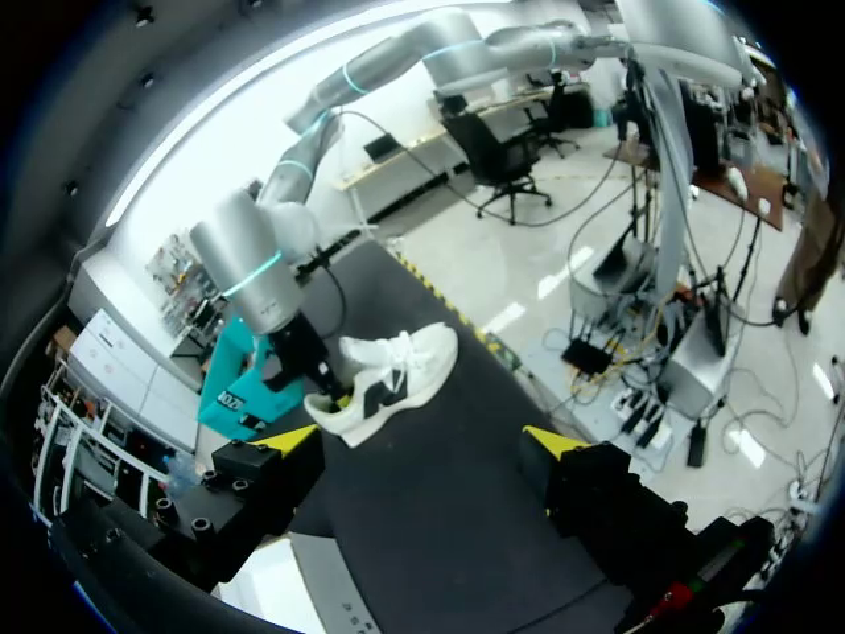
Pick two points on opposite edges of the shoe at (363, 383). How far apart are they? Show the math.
Real span ≈ 28.5 cm
Edges: (311, 416), (452, 329)
Span in pixels = √((452 - 311)² + (416 - 329)²) = 166 px
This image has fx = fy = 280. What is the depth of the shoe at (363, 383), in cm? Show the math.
Depth = focal length × real span / span in pixels = 280 × 28.5 / 166 = 48.1 cm
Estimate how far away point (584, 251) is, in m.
1.523
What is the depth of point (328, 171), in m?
2.683
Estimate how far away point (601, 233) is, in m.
1.551
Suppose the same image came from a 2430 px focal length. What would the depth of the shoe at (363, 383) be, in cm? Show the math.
Depth = focal length × real span / span in pixels = 2430 × 28.5 / 166 = 417.2 cm
